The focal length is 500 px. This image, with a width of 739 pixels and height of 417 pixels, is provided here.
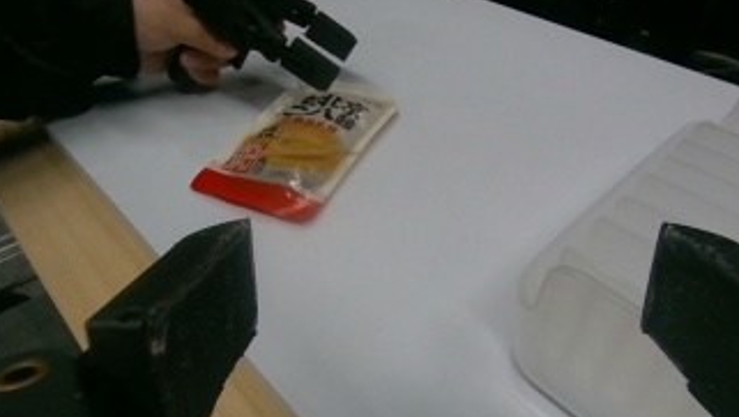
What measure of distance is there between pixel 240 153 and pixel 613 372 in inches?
11.07

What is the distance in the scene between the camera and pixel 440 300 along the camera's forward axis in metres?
0.27

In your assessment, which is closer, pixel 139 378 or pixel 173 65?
pixel 139 378

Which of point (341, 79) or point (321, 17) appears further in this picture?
point (341, 79)

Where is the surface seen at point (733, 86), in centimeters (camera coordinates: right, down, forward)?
(34.9, -11.7, 46.1)

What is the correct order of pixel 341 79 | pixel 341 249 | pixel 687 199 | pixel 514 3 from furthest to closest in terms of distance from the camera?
pixel 514 3
pixel 341 79
pixel 341 249
pixel 687 199

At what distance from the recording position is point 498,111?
42.5 cm

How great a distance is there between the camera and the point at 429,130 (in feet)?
1.33

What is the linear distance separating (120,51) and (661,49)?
6.690 ft

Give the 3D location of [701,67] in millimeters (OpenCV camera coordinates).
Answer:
(1211, -515, 1766)

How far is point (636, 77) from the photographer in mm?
473

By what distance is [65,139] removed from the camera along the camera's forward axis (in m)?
0.40

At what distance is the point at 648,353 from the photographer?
0.526 ft

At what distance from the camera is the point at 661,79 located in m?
0.47

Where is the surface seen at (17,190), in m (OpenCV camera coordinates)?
(-0.260, -0.013, 0.385)

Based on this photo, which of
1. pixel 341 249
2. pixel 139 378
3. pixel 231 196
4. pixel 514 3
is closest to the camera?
pixel 139 378

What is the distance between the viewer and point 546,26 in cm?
56.6

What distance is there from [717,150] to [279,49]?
287 mm

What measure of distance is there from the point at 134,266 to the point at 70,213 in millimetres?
79

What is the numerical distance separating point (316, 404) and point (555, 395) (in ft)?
0.36

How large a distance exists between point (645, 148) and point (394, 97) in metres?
0.21

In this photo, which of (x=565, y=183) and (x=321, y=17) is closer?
(x=565, y=183)

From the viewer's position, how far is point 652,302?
0.09 m
